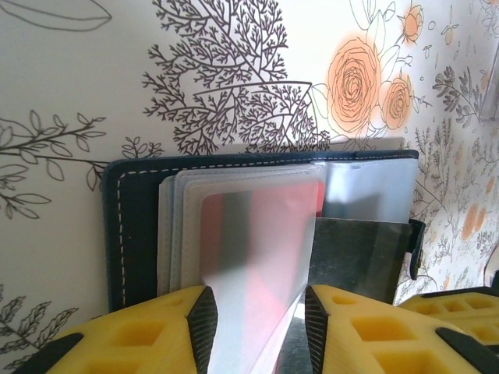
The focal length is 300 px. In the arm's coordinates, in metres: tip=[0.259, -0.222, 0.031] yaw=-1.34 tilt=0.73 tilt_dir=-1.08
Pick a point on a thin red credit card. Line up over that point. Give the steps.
Thin red credit card: at (273, 234)
Spot straight below the gripper: (237, 283)
Offset right in the picture: about 0.017 m
Offset up in the picture: about 0.012 m
Picture right, in the arm's axes = (cos(yaw), sin(yaw)) = (cos(-1.34), sin(-1.34)) = (0.229, -0.973)
Picture up, in the arm's axes = (-sin(yaw), cos(yaw)) = (0.973, 0.229)
Move = offset right * picture right + offset up * picture up = 0.017 * (0.229, -0.973) + 0.012 * (0.973, 0.229) = (0.016, -0.014) m
Target = tip + move = (0.259, -0.222) + (0.016, -0.014) = (0.275, -0.236) m
Length of the move = sqrt(0.016^2 + (-0.014)^2) = 0.021 m
Lined up before the move (within 0.02 m)? 0.021 >= 0.02, so no
